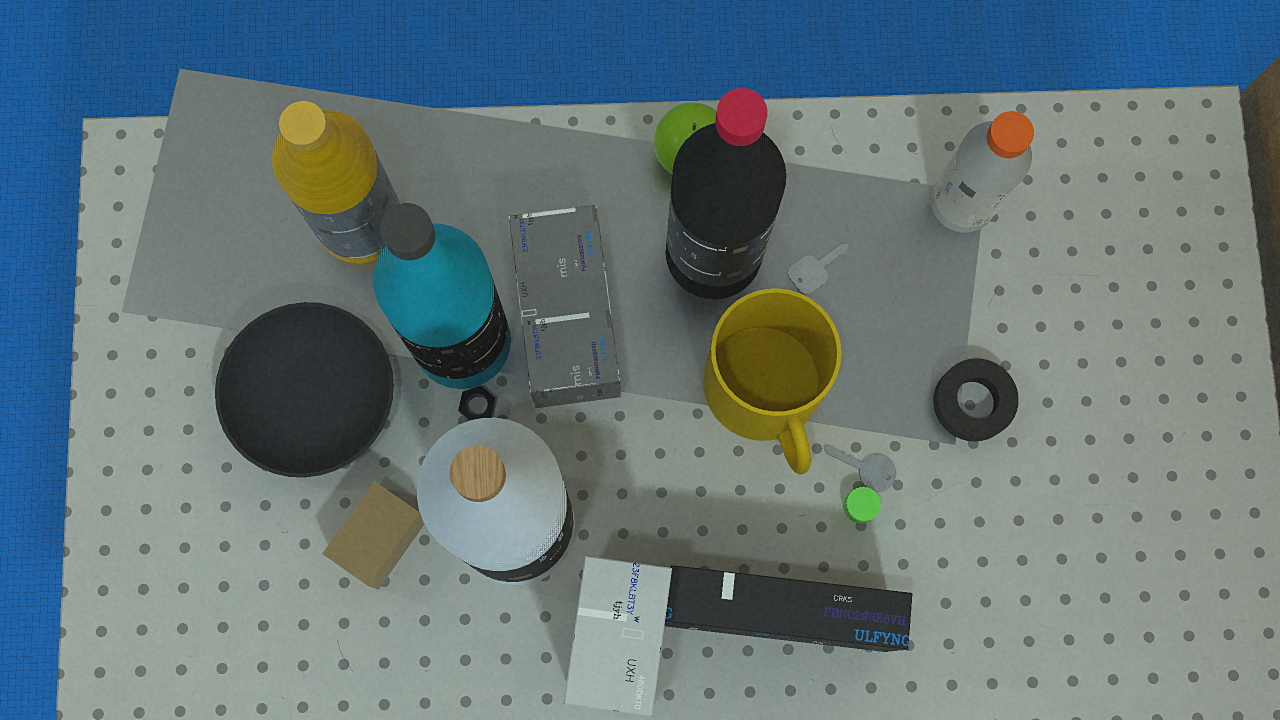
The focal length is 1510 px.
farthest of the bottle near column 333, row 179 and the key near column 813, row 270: The key.
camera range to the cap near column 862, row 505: 112.7 cm.
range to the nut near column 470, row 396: 115.0 cm.
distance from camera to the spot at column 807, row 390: 115.9 cm.
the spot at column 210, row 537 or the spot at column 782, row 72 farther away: The spot at column 782, row 72.
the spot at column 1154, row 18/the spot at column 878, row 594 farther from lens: The spot at column 1154, row 18.
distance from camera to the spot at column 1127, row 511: 114.7 cm.
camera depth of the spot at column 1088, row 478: 115.2 cm.
